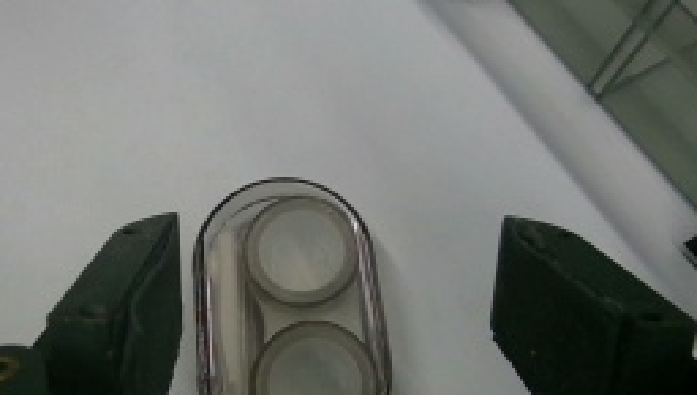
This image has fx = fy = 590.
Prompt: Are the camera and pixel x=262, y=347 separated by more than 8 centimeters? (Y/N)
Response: Y

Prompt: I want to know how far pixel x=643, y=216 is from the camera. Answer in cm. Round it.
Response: 16 centimeters

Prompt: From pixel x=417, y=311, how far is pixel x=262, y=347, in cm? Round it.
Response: 4 centimeters

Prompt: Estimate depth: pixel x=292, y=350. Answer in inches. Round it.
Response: 5 inches

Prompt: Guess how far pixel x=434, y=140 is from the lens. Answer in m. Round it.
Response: 0.17 meters

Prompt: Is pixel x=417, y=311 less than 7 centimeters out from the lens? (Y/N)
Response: N

